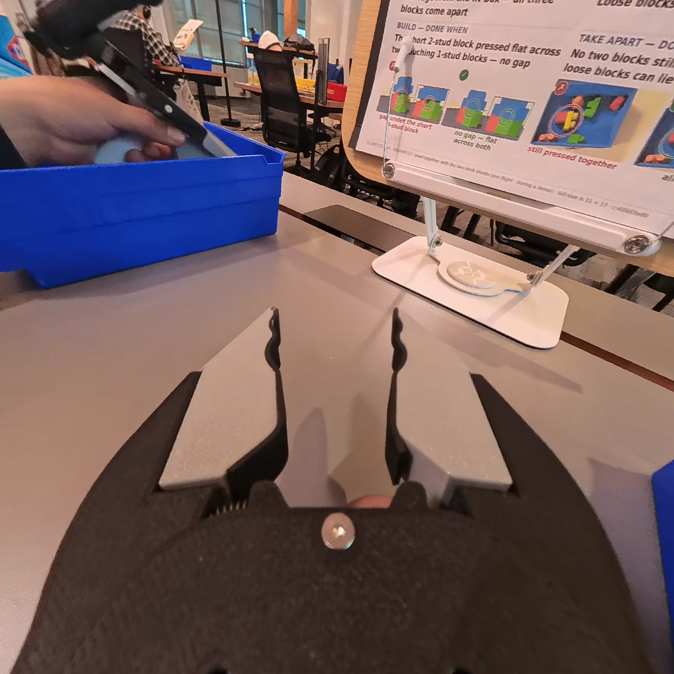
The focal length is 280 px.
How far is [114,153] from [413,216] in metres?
2.733

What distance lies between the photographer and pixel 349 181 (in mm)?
2100

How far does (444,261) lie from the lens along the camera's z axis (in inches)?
15.43

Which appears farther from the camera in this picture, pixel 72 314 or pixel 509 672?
pixel 72 314

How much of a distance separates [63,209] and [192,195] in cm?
10.8

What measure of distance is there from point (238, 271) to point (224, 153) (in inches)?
5.13

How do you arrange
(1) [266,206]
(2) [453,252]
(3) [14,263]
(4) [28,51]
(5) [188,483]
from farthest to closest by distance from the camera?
(4) [28,51]
(2) [453,252]
(1) [266,206]
(3) [14,263]
(5) [188,483]

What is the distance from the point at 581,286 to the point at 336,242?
0.357 meters

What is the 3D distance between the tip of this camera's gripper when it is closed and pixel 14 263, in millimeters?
289

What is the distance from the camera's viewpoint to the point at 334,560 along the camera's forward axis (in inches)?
1.82

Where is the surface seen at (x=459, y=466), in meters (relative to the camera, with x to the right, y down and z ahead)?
(0.028, 0.029, 0.064)

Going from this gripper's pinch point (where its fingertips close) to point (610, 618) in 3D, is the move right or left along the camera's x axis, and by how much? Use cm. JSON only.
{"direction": "right", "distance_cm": 4.3}

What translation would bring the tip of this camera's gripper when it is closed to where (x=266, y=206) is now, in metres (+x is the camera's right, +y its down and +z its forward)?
(-0.093, -0.158, 0.220)

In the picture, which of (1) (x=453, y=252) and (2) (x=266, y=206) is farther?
(1) (x=453, y=252)

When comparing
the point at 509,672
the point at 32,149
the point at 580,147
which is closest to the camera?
the point at 509,672

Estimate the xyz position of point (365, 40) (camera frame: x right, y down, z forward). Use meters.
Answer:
(0.025, -0.259, 0.247)

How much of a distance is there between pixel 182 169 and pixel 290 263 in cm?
14.1

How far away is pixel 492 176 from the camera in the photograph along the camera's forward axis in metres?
0.226

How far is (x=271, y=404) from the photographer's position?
80 mm

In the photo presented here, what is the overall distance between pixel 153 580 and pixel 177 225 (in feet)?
1.128

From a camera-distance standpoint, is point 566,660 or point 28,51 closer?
point 566,660

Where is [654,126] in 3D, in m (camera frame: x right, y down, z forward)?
(0.197, -0.130, 0.175)

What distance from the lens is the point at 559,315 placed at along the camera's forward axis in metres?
0.333

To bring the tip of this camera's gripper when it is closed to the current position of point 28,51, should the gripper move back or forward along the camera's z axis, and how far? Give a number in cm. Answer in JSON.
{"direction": "forward", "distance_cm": 35.9}

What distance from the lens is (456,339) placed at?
28.4 cm

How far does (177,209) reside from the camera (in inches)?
11.76

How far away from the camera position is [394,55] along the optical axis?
0.783ft
